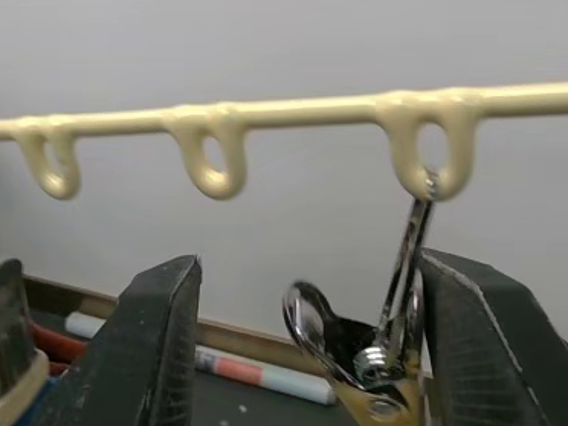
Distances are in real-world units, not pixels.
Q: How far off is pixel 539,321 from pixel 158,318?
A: They're about 48 mm apart.
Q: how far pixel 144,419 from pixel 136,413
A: About 1 mm.
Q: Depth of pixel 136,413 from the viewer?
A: Roughly 63 mm.
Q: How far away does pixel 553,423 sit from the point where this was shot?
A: Roughly 62 mm from the viewpoint.
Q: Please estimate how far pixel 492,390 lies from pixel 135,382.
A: Roughly 43 mm in a straight line.
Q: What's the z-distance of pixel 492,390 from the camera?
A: About 74 mm.
